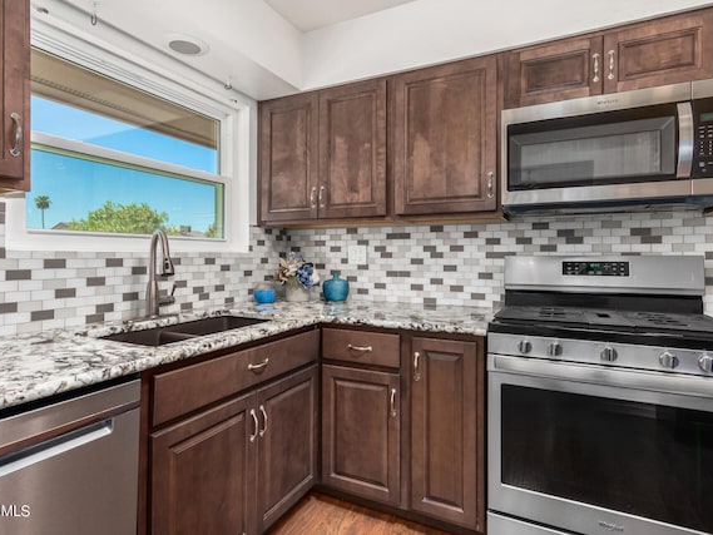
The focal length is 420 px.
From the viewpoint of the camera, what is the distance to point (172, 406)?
4.08ft

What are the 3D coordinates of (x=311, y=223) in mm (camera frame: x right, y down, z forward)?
(-276, -266, 2543)

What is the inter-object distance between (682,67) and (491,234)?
1043mm

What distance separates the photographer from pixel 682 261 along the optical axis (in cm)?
193

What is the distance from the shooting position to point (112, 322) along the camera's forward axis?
5.66 ft

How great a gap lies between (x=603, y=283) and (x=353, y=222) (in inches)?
51.5

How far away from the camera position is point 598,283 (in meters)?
2.05

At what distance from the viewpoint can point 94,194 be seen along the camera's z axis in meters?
1.82

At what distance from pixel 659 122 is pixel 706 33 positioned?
40cm

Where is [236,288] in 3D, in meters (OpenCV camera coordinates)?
(-0.71, 0.13, 2.46)

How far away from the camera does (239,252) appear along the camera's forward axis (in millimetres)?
2512

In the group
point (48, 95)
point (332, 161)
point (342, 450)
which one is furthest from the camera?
point (332, 161)

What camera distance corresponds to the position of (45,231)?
1601mm

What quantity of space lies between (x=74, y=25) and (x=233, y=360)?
147 centimetres

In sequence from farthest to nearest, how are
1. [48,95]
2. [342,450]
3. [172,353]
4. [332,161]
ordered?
1. [332,161]
2. [342,450]
3. [48,95]
4. [172,353]

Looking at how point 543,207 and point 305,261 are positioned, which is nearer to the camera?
point 543,207

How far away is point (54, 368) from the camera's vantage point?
3.28 feet

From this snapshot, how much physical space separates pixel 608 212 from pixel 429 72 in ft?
3.65

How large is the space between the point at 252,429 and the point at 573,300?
5.28 feet

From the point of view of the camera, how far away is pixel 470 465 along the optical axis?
5.75ft

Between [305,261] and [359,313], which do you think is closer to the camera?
[359,313]

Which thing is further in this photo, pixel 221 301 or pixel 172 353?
pixel 221 301

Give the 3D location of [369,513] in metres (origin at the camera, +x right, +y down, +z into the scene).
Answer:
(0.06, 1.16, 1.98)
